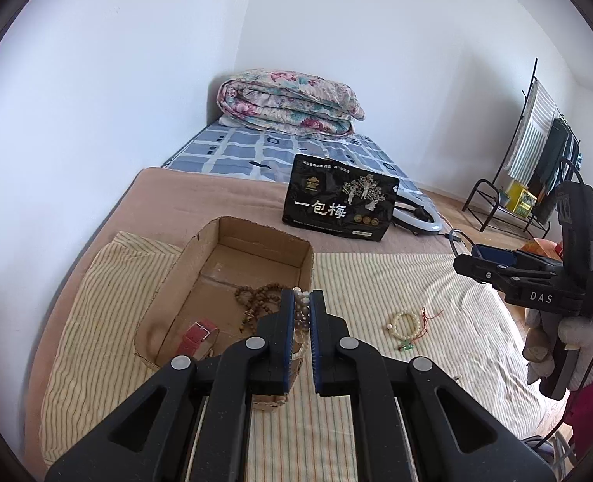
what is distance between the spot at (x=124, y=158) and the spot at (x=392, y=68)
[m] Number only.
1.701
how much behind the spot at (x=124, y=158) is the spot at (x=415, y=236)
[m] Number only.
0.166
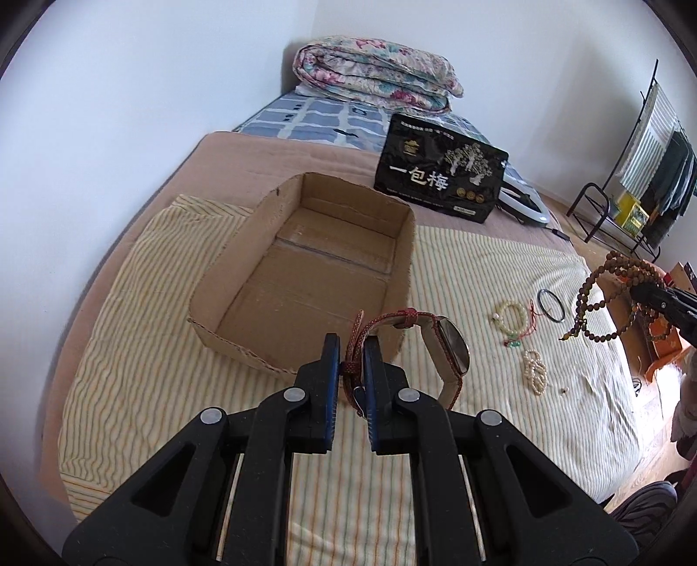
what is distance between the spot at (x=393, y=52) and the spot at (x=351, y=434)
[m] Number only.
1.213
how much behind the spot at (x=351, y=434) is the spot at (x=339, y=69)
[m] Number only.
0.661
